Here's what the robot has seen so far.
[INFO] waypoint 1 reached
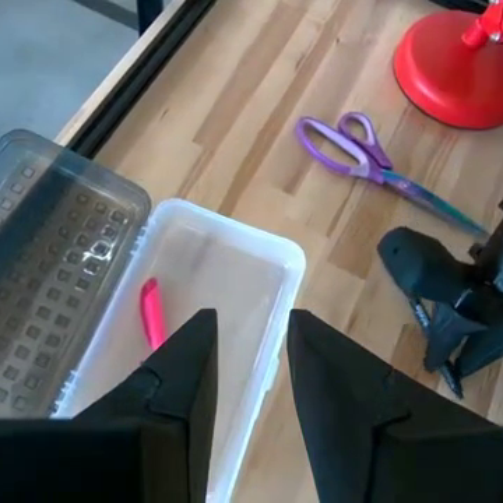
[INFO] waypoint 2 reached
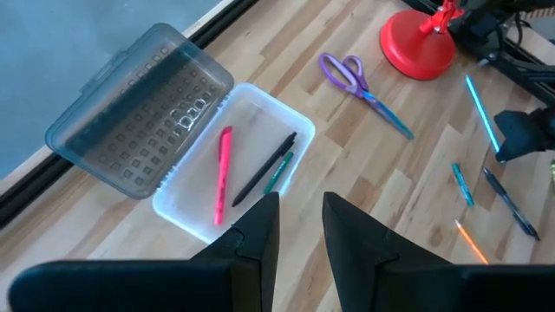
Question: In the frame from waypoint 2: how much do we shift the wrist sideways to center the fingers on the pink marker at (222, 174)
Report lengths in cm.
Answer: 8.9 left

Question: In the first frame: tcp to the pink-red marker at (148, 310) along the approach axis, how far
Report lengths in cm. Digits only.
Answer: 23.7

